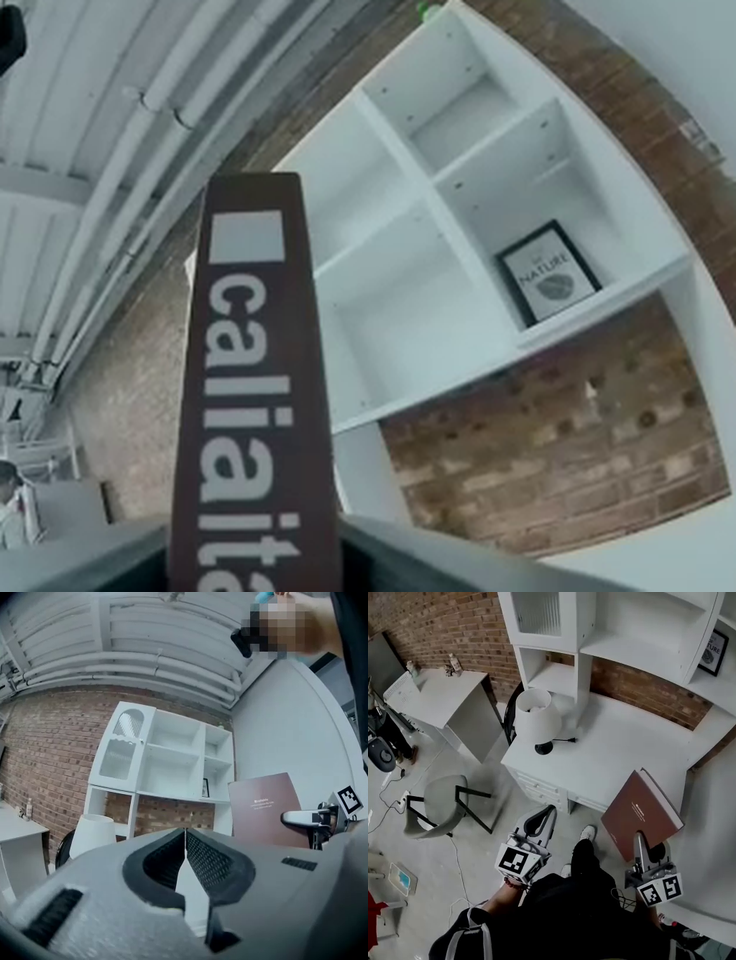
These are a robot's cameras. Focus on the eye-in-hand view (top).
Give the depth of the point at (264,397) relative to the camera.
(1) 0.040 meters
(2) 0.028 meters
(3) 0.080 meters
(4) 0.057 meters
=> (3) 0.080 meters
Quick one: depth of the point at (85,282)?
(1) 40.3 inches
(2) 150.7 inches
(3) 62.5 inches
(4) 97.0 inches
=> (3) 62.5 inches
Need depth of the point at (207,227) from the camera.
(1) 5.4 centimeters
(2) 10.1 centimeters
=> (2) 10.1 centimeters
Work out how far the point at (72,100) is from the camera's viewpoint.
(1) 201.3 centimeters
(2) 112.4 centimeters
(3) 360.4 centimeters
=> (2) 112.4 centimeters
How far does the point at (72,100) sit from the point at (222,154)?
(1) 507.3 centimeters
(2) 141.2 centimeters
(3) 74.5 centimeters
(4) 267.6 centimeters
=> (3) 74.5 centimeters
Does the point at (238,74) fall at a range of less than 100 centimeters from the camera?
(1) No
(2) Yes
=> (1) No
